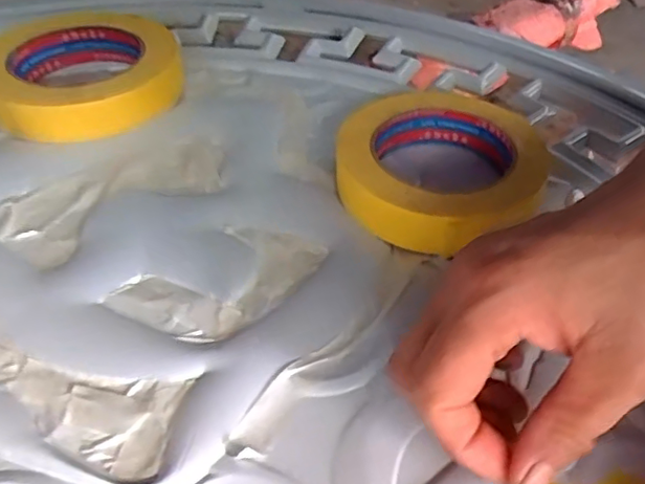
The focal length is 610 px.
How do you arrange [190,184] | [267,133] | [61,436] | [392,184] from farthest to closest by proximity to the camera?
[267,133], [190,184], [392,184], [61,436]

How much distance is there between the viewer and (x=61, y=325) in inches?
11.06

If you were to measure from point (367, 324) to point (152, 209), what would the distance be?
134mm

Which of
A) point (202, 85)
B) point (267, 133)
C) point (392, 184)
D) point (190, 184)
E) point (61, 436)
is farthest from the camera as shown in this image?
point (202, 85)

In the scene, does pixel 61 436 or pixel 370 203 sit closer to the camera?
pixel 61 436

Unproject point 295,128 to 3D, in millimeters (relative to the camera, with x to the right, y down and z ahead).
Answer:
(-16, -72, 389)

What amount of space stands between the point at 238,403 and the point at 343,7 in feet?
1.191

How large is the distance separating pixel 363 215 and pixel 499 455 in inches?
5.68

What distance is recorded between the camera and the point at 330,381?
25.3 centimetres

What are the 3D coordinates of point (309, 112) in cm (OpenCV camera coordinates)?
(-0.8, -8.5, 40.4)

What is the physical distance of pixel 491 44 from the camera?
466 millimetres

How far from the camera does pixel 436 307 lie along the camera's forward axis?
0.210 meters

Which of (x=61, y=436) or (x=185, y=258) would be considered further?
(x=185, y=258)

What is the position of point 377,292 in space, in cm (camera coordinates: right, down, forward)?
(2.7, 2.4, 28.8)

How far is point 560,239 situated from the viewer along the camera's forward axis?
0.189m

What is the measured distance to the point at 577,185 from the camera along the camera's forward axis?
0.345m

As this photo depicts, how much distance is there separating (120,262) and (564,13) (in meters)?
0.725

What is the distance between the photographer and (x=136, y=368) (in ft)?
0.866

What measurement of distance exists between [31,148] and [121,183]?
65mm

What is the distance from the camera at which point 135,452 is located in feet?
0.783

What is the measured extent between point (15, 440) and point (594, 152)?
343 mm

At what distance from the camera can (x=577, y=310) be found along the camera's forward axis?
18.2cm

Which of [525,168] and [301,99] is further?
[301,99]
